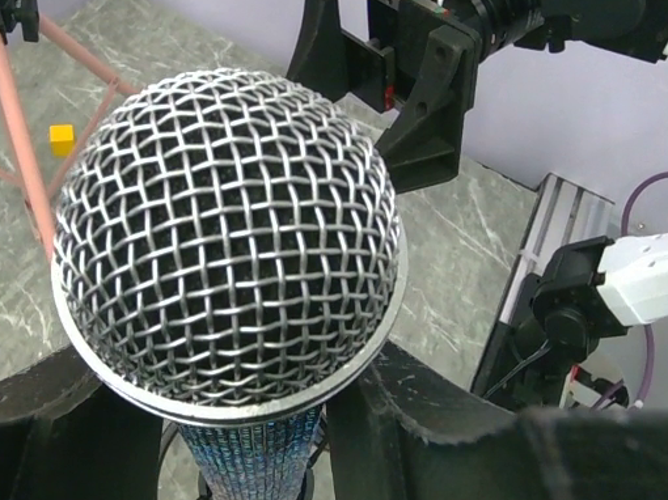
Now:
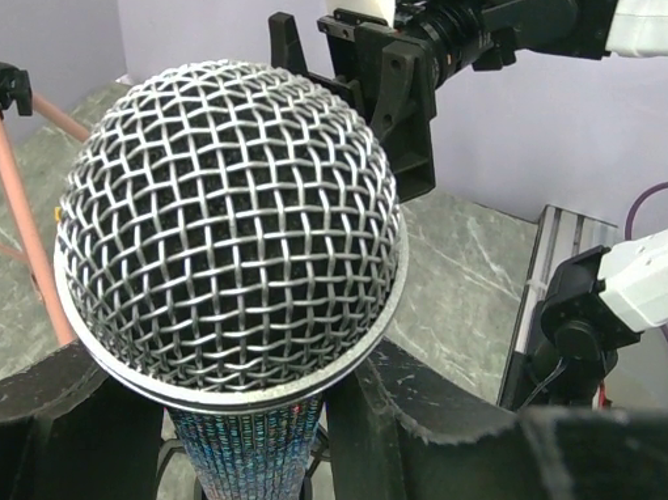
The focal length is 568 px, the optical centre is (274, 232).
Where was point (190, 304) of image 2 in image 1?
moved
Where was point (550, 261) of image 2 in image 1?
[545, 233]
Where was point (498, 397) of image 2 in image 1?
[477, 364]
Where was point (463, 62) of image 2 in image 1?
[506, 41]
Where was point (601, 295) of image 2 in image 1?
[599, 288]
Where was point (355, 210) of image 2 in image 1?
moved
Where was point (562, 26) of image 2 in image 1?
[624, 24]
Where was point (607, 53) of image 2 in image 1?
[663, 56]
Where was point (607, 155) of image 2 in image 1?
[619, 132]
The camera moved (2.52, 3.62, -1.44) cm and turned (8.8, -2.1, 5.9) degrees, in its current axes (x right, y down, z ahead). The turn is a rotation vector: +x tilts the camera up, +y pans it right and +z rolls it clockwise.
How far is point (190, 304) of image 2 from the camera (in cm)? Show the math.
Match in image 1: it moved, so can't triangulate
Estimated depth: about 7.3 cm
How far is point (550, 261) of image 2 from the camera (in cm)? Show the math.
Match in image 1: (545, 233)
Lens distortion: small
Without the rotation = (545, 233) rotated by (-8.8, 2.1, -5.9) degrees = (577, 292)
Parallax in y = 292 - 261 = 31 px
Pixels from centre = 292 - 232 = 60 px
Depth = (focal length * move down - pixels from centre * move ahead) / parallax = (568 * 3.62 - 60 * (-1.44)) / 31 = (2056.16 - (-86.4)) / 31 = 2142.56 / 31 = 69.1 cm
